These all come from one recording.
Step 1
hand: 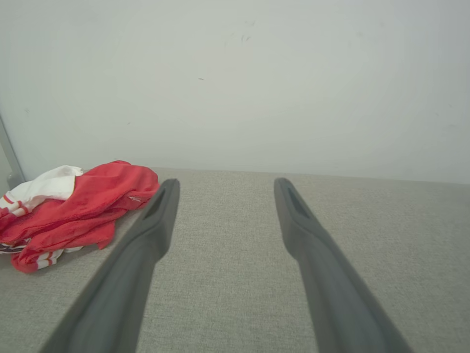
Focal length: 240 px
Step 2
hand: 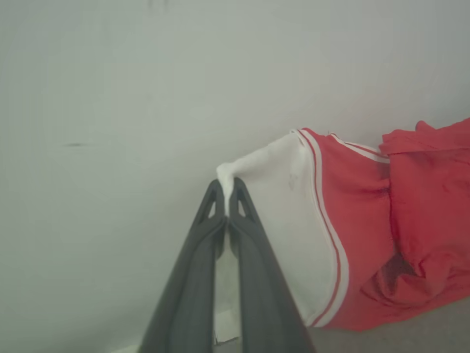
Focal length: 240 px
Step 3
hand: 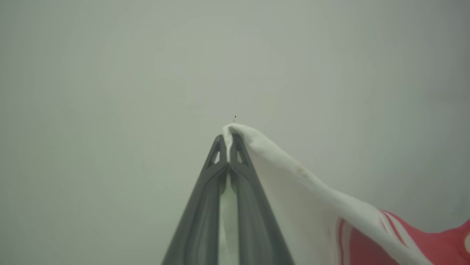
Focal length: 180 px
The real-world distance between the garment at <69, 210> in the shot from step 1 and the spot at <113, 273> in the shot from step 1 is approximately 258 mm.
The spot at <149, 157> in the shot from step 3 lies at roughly 372 mm from the camera.
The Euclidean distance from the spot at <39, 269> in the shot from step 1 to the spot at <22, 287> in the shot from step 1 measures 23 mm.
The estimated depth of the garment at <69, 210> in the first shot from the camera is 268 mm.
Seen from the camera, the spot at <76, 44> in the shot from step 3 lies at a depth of 325 mm.
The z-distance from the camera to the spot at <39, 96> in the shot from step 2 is 190 mm.
